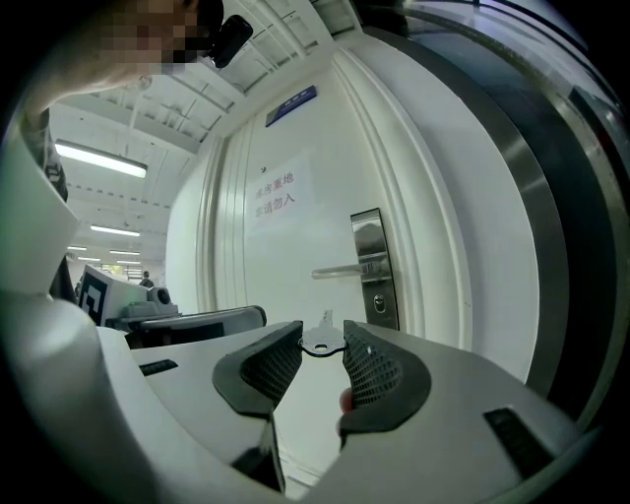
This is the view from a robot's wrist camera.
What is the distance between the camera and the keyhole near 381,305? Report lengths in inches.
11.4 in
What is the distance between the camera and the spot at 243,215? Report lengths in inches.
22.6 in
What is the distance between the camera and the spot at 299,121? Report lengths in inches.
19.8 in
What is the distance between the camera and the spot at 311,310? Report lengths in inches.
14.9 in
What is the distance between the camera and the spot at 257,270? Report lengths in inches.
19.5 in
